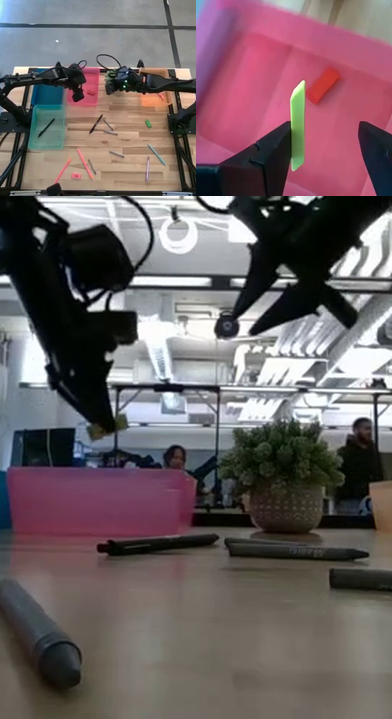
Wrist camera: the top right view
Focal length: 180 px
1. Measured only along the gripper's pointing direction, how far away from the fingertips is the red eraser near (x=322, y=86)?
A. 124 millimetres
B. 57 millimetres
A.
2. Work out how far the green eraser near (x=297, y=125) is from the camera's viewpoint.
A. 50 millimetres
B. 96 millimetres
B.
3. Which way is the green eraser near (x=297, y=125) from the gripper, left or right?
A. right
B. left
B.
